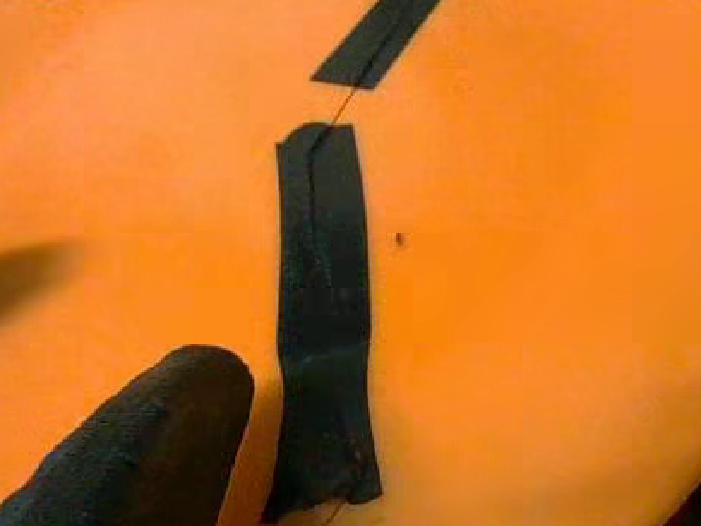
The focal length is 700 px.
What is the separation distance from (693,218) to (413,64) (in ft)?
0.249

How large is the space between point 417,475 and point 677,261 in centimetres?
4.7

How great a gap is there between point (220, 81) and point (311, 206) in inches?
2.25

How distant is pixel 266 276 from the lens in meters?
0.130

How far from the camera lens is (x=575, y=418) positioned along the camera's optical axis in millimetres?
86

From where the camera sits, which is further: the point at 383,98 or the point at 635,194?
the point at 383,98

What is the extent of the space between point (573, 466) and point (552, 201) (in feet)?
0.155

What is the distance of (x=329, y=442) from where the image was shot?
0.330 feet

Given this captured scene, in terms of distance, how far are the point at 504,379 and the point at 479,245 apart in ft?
0.089

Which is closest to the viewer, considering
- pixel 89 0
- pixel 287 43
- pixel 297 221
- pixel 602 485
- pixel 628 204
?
pixel 602 485

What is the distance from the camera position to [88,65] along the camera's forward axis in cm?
20.3

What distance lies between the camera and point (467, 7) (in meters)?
0.158

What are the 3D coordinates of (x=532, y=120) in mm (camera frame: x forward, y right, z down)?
(126, 34, -26)

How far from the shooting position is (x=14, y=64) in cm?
21.0

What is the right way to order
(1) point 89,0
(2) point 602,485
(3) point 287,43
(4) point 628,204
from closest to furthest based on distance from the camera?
(2) point 602,485 → (4) point 628,204 → (3) point 287,43 → (1) point 89,0

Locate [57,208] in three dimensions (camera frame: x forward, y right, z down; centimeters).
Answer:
(16.5, -6.6, -1.2)

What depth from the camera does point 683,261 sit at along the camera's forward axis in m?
0.092

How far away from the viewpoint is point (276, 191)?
0.468 feet

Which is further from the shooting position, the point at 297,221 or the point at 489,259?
the point at 297,221

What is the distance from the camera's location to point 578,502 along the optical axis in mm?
79

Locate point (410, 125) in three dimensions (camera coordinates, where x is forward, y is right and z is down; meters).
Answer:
(0.140, 0.012, -0.027)

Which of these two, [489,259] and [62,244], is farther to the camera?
[62,244]

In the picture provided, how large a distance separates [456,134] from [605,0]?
0.041 meters
